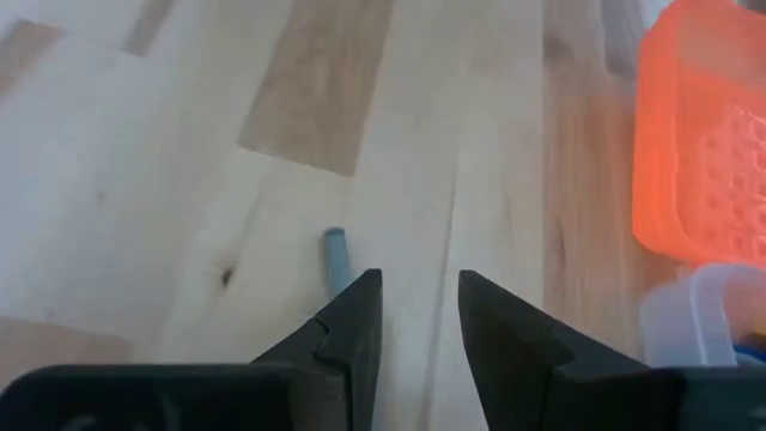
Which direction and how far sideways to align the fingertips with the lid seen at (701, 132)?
6.4 in to the right
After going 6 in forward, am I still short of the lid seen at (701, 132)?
no
